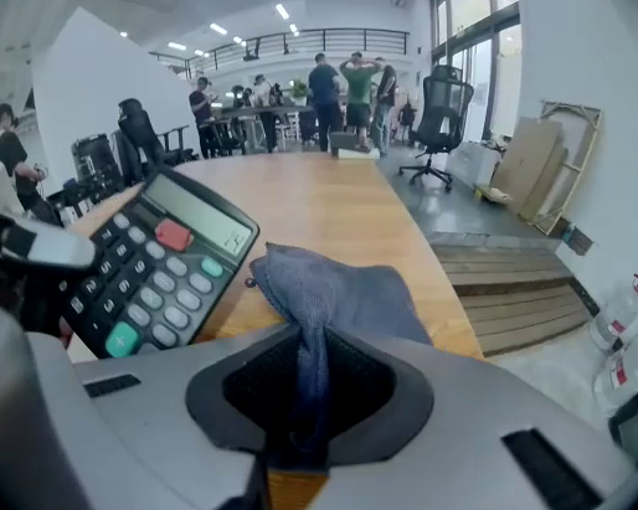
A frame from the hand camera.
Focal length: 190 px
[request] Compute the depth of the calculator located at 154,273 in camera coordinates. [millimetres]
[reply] 110
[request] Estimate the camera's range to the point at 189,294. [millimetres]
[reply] 117
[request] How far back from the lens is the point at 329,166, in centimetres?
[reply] 57.0
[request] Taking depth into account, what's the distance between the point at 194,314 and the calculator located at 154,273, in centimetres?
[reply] 4.2
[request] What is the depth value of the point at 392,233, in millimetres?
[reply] 260
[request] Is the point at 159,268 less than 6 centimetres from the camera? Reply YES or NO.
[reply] NO
